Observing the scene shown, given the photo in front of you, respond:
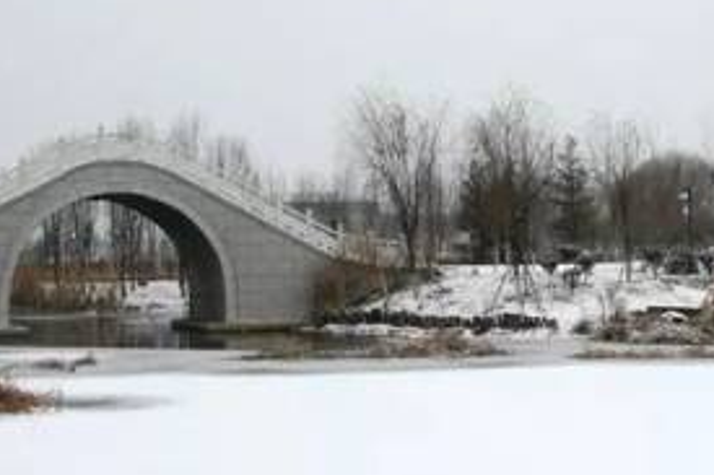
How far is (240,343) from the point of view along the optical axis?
120 feet

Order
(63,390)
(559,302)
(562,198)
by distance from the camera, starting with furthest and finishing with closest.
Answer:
(562,198) → (559,302) → (63,390)

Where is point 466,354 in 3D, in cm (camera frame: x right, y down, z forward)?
(195, 209, 2608)

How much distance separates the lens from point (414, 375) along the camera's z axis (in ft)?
70.6

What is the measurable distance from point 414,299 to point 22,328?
11.2 metres

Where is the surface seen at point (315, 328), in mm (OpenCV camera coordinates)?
(-1181, 2644, 43040)

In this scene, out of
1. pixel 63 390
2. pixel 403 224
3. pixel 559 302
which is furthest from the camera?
pixel 403 224

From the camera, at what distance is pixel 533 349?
2768 cm

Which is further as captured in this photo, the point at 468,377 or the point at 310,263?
the point at 310,263

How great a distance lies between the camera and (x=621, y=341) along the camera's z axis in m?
28.8

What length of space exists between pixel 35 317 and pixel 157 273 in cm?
2420

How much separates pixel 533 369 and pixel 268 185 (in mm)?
57557

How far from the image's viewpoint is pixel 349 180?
7453cm

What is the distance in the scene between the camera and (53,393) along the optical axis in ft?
62.1

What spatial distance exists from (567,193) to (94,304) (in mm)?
19650

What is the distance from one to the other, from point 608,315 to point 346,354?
8962 millimetres

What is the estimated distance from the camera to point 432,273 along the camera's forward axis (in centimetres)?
4528

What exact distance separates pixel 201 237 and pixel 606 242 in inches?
1348

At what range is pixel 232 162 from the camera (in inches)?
3171

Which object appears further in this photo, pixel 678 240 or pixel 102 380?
pixel 678 240

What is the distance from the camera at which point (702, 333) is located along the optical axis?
28.8 metres

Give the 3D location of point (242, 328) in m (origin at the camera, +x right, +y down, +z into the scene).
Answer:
(-3.28, 2.63, 43.17)

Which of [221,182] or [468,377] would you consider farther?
[221,182]
